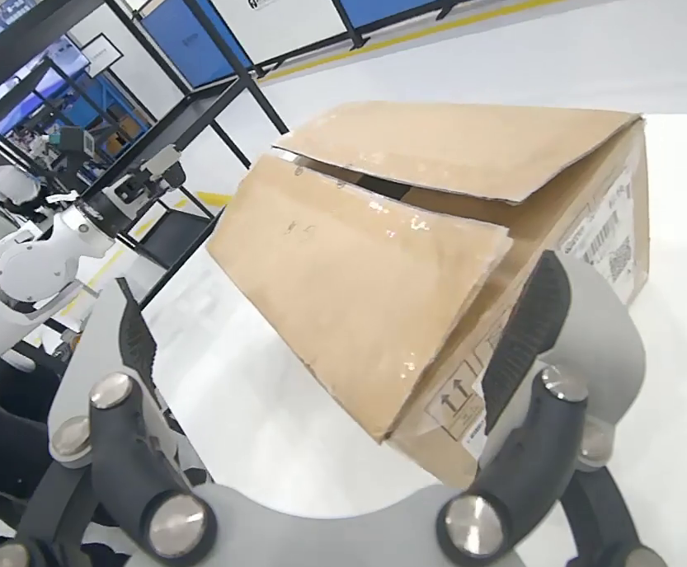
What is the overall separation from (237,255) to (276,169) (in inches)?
3.49

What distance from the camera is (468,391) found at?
8.76 inches

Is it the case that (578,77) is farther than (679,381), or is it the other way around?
(578,77)

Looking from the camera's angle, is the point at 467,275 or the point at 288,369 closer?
the point at 467,275

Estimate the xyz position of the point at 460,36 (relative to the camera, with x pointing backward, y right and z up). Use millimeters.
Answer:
(-2143, 653, 1380)

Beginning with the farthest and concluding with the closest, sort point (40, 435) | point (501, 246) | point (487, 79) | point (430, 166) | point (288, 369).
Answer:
point (487, 79) > point (40, 435) > point (288, 369) > point (430, 166) > point (501, 246)

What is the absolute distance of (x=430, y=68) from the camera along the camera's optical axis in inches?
82.84

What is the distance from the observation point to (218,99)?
892 mm

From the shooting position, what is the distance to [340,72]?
107.36 inches

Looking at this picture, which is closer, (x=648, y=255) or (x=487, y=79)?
(x=648, y=255)

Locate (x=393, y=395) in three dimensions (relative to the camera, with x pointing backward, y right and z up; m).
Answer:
(-0.200, 0.022, -0.056)

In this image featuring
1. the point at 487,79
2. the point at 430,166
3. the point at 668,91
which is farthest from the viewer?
the point at 487,79

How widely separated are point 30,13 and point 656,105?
5.479ft

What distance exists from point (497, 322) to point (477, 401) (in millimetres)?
49

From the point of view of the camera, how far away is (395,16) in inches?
102.67

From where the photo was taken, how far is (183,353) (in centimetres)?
61.0

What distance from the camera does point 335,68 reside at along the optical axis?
2842mm

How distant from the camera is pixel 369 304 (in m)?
0.23

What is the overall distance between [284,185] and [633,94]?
4.917ft

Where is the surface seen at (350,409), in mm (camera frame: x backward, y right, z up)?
(-216, 1, -67)

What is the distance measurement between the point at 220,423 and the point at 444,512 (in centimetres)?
48.0

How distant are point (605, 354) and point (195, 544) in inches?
3.06

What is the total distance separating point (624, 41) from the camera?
144.1 centimetres
